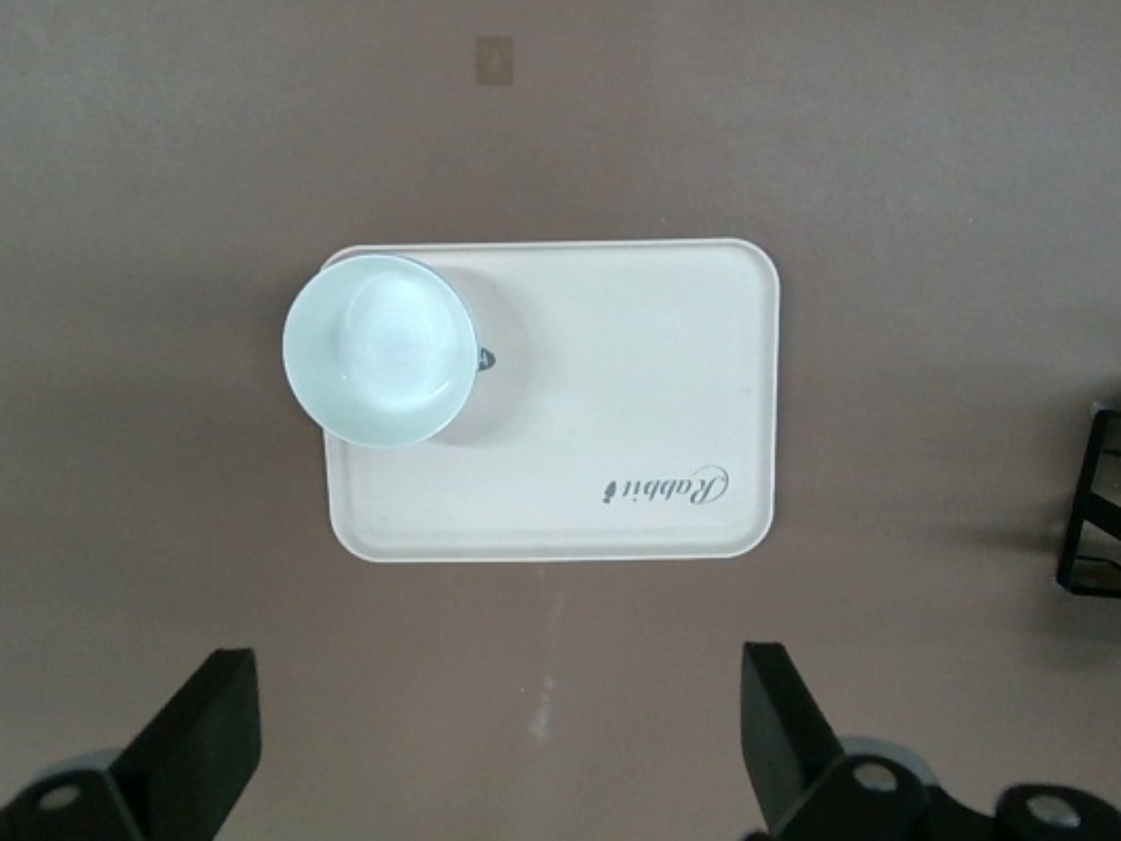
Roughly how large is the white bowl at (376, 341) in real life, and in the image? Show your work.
Real span ≈ 11.9 cm
Opposite edges: (283, 350), (478, 350)
Span in pixels = 478 - 283 = 195 px
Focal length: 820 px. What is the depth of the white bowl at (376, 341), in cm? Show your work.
Depth = focal length * real span / span in pixels = 820 * 11.9 / 195 = 50.0 cm
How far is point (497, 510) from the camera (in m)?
0.574
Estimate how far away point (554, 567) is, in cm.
58.1
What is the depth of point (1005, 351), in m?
0.549
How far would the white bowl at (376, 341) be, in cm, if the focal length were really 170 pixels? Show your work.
Depth = focal length * real span / span in pixels = 170 * 11.9 / 195 = 10.4 cm
